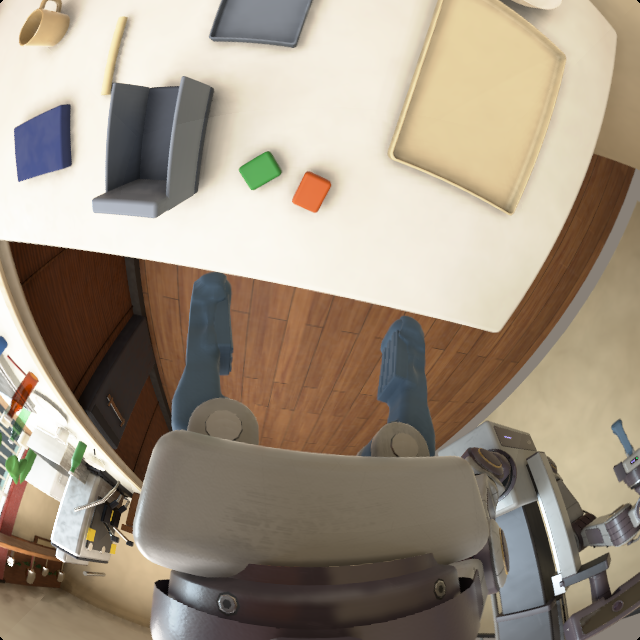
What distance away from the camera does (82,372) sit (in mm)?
1020

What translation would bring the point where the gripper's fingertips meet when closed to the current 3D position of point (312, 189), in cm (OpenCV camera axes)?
(-0.7, -17.3, 21.5)

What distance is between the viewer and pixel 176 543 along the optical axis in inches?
1.05

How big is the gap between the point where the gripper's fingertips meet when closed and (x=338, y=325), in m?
1.620

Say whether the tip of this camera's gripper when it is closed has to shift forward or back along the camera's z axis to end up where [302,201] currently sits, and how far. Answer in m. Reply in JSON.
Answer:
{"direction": "forward", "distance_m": 0.225}

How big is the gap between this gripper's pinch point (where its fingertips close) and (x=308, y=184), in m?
0.276

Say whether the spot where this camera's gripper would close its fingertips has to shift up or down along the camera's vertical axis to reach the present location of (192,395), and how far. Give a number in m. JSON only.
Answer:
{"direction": "down", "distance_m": 0.024}

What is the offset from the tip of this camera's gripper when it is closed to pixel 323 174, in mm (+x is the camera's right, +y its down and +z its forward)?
(9, -203, 225)

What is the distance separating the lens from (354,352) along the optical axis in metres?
1.893

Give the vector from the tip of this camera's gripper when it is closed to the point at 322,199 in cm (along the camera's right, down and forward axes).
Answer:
(0.7, -16.2, 22.5)

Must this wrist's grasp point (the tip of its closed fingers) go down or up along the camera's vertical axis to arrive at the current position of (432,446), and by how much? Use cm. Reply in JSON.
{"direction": "down", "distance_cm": 4.3}

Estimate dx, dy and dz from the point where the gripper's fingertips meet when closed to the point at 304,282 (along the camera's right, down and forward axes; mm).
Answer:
(-23, -61, 336)

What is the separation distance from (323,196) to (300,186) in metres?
0.034

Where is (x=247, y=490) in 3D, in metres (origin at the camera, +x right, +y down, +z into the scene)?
(-0.012, 0.028, 0.038)

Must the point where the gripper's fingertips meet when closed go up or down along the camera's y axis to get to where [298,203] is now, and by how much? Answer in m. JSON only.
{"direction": "up", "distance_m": 0.157}

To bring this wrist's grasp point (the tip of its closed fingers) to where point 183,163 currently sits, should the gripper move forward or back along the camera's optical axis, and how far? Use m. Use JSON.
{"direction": "forward", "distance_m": 0.137}

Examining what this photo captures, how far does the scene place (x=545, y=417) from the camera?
1.869 m

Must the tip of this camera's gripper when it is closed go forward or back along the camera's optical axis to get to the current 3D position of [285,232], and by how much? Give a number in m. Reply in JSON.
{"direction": "forward", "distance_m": 0.279}

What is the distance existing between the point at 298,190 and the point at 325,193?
1.46 inches

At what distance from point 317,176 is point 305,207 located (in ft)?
0.154
